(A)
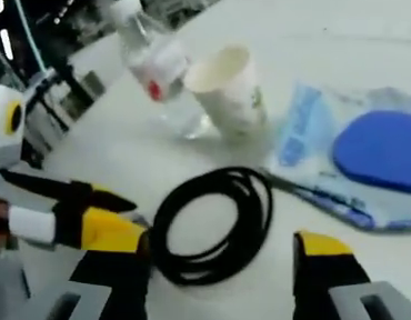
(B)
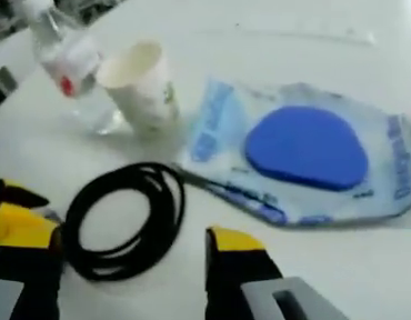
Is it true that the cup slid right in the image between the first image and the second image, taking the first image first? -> no
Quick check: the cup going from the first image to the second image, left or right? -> left
